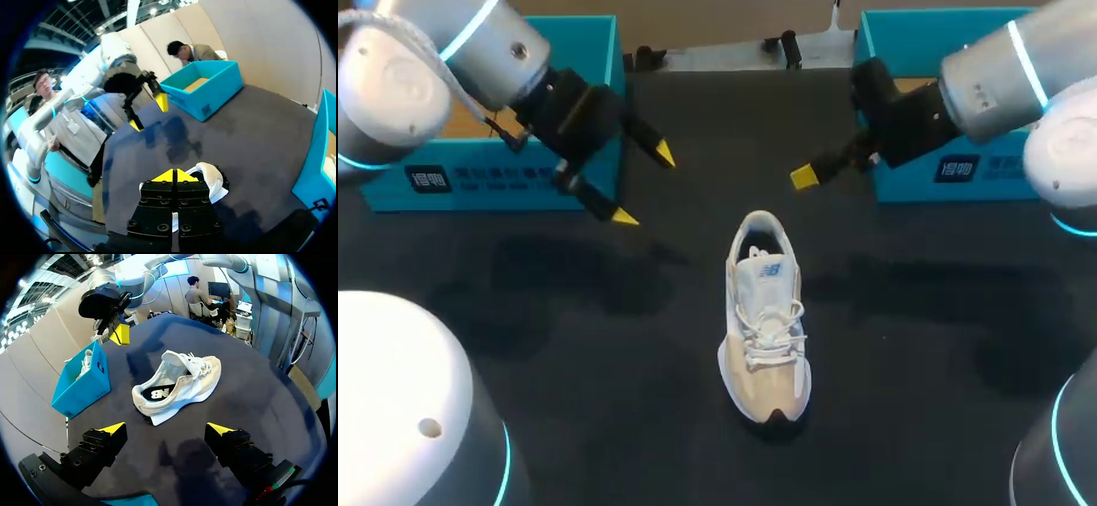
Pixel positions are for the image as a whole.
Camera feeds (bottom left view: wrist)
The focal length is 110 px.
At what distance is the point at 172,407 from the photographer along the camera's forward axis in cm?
27.9

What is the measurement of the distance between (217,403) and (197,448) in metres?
0.138

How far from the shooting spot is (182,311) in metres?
1.979

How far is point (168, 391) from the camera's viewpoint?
0.960 ft

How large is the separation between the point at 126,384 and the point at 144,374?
8.5 centimetres

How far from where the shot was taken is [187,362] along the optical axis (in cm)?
23.9

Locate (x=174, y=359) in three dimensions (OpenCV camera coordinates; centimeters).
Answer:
(1.8, -5.4, 25.7)

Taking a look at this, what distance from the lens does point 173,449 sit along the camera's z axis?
9.67 inches

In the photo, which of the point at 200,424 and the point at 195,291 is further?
the point at 195,291

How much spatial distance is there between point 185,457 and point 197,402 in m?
0.161

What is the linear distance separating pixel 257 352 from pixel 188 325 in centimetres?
44.3

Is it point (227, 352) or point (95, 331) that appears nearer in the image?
point (227, 352)

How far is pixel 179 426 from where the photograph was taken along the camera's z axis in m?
0.282

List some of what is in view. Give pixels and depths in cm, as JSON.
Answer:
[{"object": "shoe", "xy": [178, 384], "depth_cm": 23.9}]

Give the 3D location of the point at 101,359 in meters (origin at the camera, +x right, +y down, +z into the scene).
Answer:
(-0.347, -0.124, 0.503)

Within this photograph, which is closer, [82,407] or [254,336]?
[82,407]

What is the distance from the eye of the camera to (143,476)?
210mm

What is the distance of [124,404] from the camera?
0.371 meters
